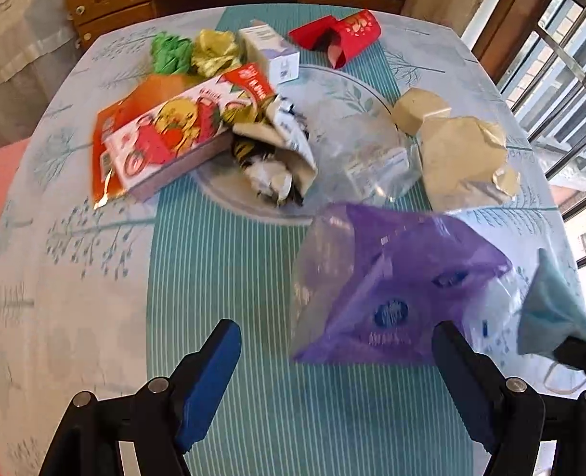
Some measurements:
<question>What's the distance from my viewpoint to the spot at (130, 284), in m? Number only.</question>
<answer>0.20</answer>
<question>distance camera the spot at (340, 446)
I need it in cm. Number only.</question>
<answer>16</answer>
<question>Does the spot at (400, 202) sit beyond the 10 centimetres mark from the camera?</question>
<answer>yes</answer>
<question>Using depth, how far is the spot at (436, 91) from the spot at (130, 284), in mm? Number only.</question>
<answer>379</answer>
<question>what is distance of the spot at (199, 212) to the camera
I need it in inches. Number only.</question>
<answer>9</answer>
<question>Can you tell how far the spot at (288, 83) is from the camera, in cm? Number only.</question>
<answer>29</answer>
